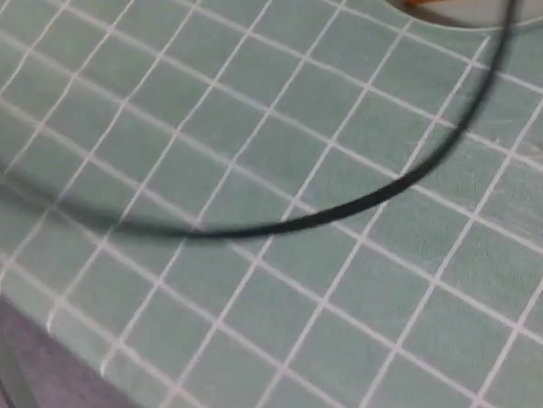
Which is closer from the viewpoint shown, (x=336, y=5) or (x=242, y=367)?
(x=242, y=367)

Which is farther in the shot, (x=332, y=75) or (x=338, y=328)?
(x=332, y=75)

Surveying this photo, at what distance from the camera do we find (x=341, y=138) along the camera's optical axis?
0.488 metres

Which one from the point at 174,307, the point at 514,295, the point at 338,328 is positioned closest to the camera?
the point at 514,295

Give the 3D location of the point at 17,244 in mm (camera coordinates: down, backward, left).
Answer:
(26, -559, 165)

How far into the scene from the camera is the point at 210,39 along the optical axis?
0.556 metres

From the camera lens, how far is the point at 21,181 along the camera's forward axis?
576 millimetres

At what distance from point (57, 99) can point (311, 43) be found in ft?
0.619

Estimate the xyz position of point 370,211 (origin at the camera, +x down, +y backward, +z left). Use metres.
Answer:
(0.004, -0.464, -0.057)

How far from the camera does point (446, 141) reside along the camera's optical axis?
1.504 ft

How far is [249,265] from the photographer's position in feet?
1.589

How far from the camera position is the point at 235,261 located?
19.24 inches

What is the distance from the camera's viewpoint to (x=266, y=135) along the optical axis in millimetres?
511

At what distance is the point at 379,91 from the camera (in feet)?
1.607

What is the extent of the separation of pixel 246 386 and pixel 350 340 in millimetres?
64

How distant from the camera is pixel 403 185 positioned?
460 millimetres

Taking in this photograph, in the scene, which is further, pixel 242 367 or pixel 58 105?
pixel 58 105

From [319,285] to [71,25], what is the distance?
0.286m

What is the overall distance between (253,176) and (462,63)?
0.470ft

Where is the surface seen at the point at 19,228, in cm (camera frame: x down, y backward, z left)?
(1.6, -56.3, 16.5)

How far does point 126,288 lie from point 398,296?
173mm

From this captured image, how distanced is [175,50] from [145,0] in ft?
0.177

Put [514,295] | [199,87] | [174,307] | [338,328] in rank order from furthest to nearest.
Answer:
[199,87], [174,307], [338,328], [514,295]
